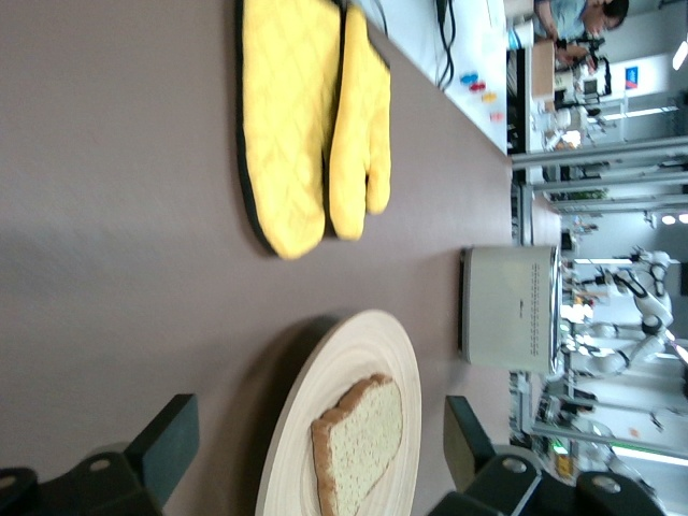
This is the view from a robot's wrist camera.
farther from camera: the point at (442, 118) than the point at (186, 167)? yes
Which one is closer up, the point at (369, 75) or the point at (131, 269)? the point at (131, 269)
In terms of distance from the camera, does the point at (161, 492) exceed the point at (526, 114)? no
